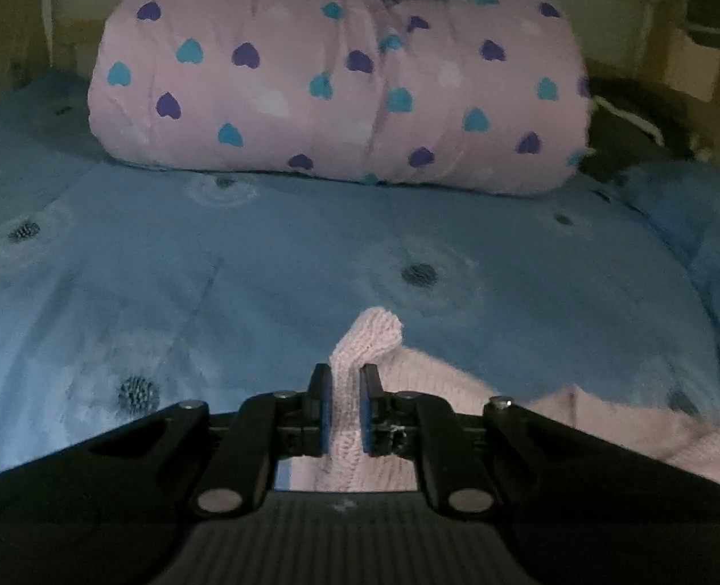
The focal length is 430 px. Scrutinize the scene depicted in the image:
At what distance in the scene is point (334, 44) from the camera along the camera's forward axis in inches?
22.59

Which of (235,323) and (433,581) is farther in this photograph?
(235,323)

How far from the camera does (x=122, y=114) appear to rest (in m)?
0.574

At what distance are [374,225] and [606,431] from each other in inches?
16.93

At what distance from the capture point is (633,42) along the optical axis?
3.295 feet

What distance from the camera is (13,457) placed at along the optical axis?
0.269 meters

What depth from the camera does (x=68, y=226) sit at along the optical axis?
1.775 ft

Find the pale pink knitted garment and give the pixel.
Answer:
(460, 391)

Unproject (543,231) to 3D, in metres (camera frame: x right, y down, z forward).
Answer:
(0.319, -0.104, 0.690)

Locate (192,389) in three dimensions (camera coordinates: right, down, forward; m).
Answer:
(-0.157, 0.092, 0.374)

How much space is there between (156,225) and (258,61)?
0.288m

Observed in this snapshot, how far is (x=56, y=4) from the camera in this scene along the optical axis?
86.4 cm

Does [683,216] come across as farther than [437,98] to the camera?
Yes

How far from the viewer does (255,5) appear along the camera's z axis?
553 mm

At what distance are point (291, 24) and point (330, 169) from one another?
252mm

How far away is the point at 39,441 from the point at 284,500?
0.374m

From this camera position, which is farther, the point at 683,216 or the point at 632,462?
the point at 683,216

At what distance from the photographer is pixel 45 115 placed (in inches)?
33.97
